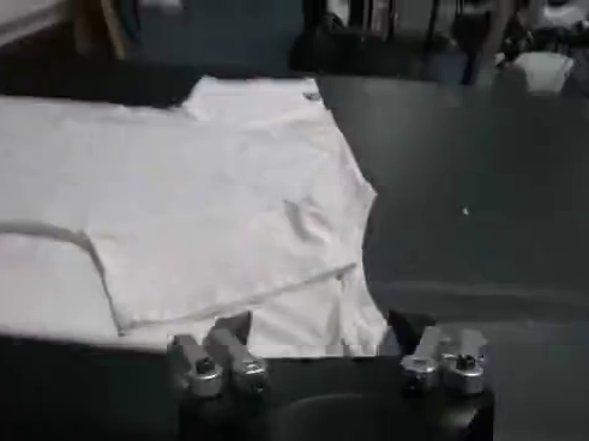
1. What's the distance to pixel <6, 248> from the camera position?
13.1 in
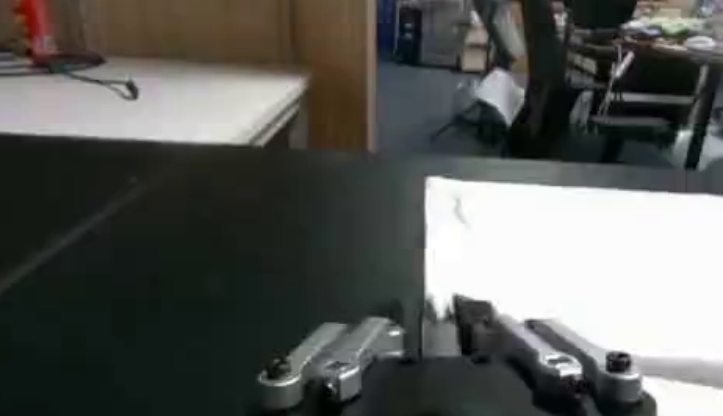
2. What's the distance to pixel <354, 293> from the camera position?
12.7 in
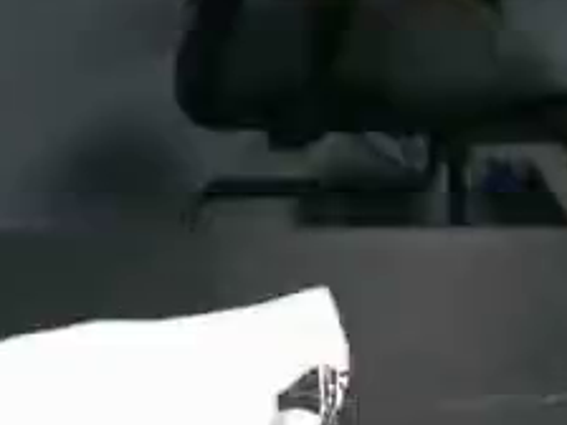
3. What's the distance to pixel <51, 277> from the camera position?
12.2 in
